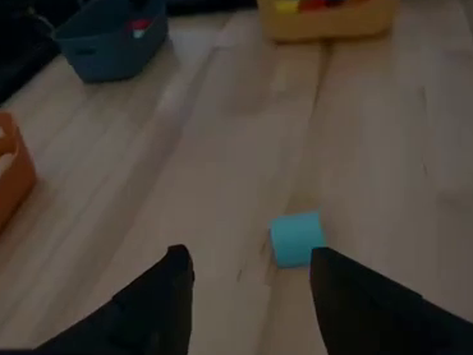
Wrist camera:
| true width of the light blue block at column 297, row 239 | 30 mm |
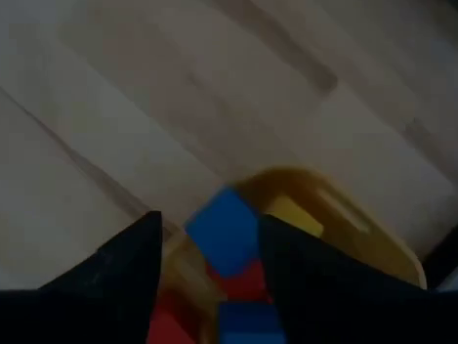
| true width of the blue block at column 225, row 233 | 32 mm |
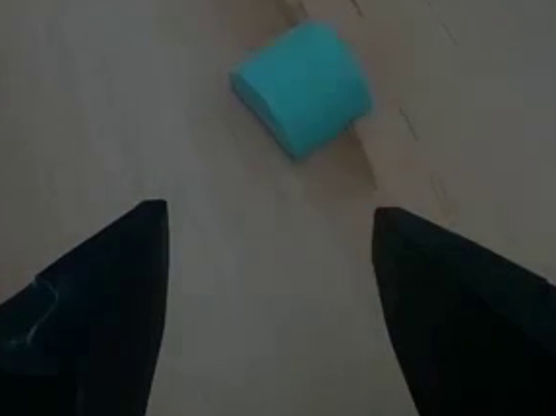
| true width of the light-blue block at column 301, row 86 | 33 mm |
